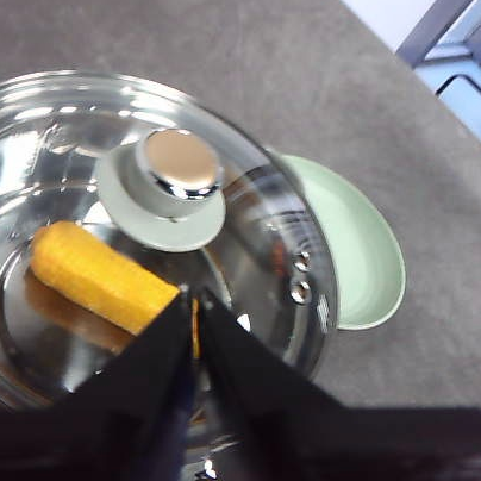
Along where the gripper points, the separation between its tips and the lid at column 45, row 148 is 8.6 inches.
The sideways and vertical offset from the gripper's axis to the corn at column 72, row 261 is 3.0 inches left and 3.2 inches down.
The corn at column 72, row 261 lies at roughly 13.0 inches from the camera.
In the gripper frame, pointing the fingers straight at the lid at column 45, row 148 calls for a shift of 3.8 inches left and 0.8 inches down.
